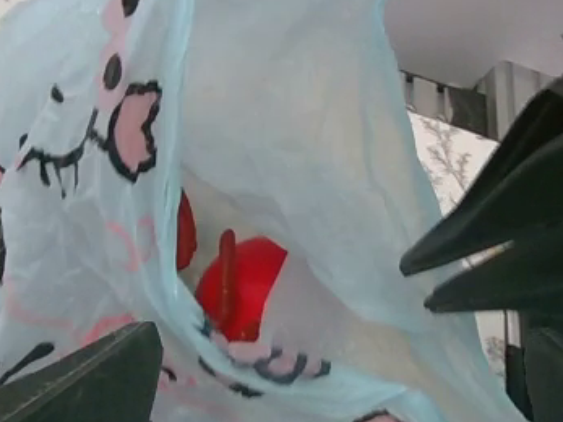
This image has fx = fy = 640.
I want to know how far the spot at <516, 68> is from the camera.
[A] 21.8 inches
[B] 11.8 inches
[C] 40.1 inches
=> [A]
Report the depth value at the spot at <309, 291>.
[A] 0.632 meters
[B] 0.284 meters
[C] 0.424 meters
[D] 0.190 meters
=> [B]
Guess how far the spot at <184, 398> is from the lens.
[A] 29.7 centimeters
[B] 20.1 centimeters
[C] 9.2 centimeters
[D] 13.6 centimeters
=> [B]
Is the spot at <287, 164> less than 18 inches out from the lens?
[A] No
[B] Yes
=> [B]
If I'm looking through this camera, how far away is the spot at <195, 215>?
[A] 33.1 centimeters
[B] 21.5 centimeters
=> [A]
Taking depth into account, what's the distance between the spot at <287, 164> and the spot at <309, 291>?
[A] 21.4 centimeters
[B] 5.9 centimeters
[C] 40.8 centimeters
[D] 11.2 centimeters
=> [B]
